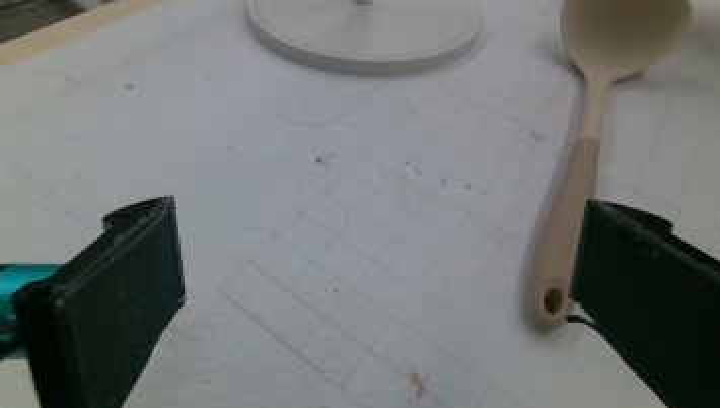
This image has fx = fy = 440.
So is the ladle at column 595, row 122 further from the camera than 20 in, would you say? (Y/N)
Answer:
N
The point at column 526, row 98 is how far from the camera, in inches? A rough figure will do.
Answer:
Somewhere near 13 in.
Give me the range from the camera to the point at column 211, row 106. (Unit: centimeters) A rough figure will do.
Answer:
Close to 30 cm.
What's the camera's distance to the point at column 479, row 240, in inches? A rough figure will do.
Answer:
About 9 in.
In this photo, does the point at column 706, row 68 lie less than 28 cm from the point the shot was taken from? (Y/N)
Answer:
N
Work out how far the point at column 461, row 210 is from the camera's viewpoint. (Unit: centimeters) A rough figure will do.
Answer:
I'd estimate 25 cm.
